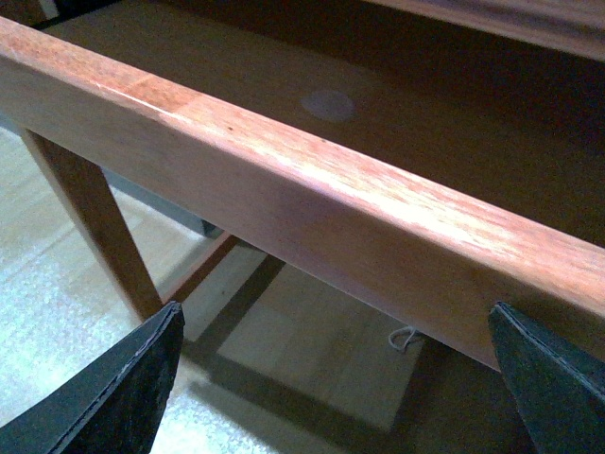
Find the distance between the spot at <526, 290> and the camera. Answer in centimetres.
9.3
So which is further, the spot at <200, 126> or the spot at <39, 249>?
spot at <39, 249>
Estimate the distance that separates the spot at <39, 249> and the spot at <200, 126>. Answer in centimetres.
101.4
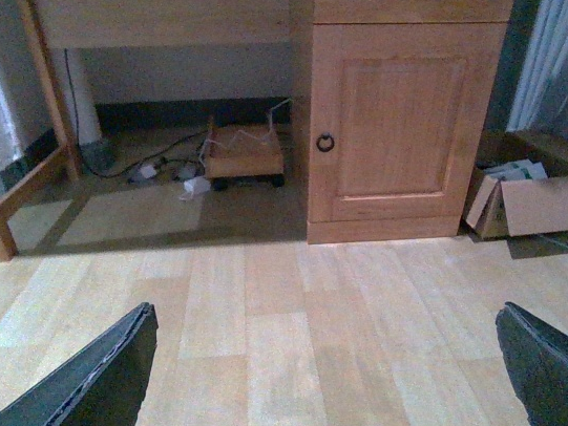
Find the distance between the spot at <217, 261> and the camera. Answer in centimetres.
102.8
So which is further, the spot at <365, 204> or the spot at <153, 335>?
spot at <365, 204>
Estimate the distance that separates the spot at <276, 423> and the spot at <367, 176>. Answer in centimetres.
60.0
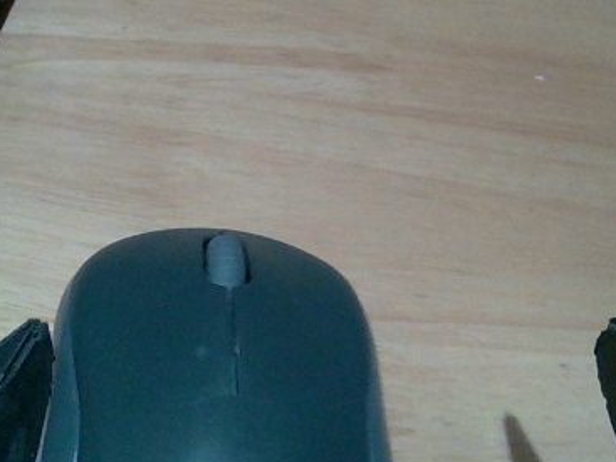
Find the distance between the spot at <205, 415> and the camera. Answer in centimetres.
9.5
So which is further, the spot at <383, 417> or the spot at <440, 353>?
spot at <440, 353>
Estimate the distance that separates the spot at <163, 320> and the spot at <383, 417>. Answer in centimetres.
3.9
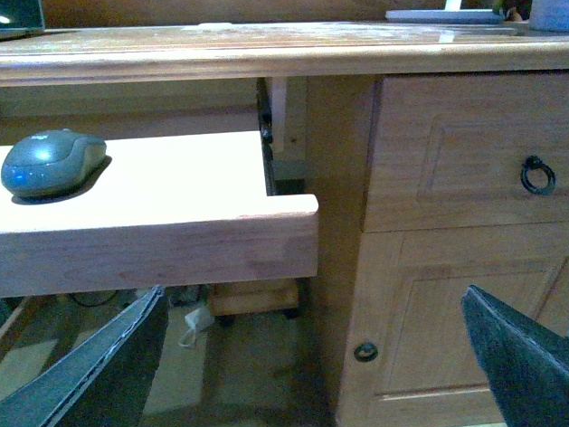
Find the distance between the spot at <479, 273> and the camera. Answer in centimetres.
52.2
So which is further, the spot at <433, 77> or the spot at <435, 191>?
spot at <435, 191>
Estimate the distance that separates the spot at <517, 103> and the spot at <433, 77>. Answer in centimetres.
10.2
